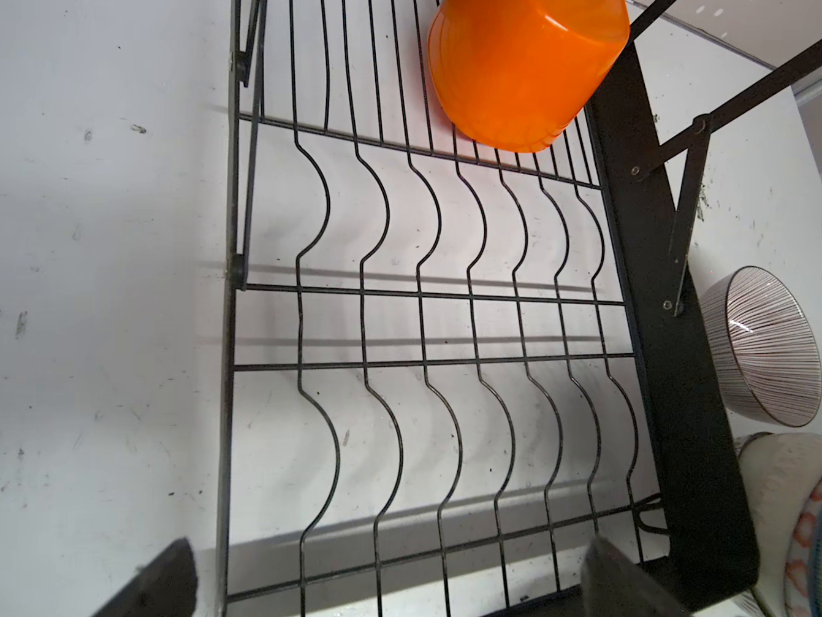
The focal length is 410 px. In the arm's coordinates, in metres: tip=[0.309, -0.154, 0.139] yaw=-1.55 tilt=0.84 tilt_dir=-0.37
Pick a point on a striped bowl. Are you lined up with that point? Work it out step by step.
Striped bowl: at (763, 346)
Going straight down, the gripper lands at: (284, 503)
Offset right in the image ≈ 0.386 m
Offset up in the image ≈ 0.099 m
Image right, in the arm's axes = (cos(yaw), sin(yaw)) = (cos(-1.55), sin(-1.55)) = (0.021, -1.000)
Image up, in the arm's axes = (-sin(yaw), cos(yaw)) = (1.000, 0.021)
Move = offset right × image right + offset up × image up = 0.386 × (0.021, -1.000) + 0.099 × (1.000, 0.021) = (0.107, -0.384) m
Target = tip + move = (0.309, -0.154) + (0.107, -0.384) = (0.416, -0.538) m
Length of the move = √(0.107² + (-0.384)²) = 0.399 m
Lined up (within 0.02 m)? 0.399 ≥ 0.02, so no
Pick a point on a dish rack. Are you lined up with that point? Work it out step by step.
Dish rack: at (472, 412)
Going straight down, the gripper lands at: (284, 503)
Offset right in the image ≈ 0.107 m
Offset up in the image ≈ 0.043 m
Image right, in the arm's axes = (cos(yaw), sin(yaw)) = (cos(-1.55), sin(-1.55)) = (0.021, -1.000)
Image up, in the arm's axes = (-sin(yaw), cos(yaw)) = (1.000, 0.021)
Move = offset right × image right + offset up × image up = 0.107 × (0.021, -1.000) + 0.043 × (1.000, 0.021) = (0.045, -0.106) m
Target = tip + move = (0.309, -0.154) + (0.045, -0.106) = (0.354, -0.260) m
Length of the move = √(0.045² + (-0.106)²) = 0.115 m
Lined up (within 0.02 m)? 0.115 ≥ 0.02, so no
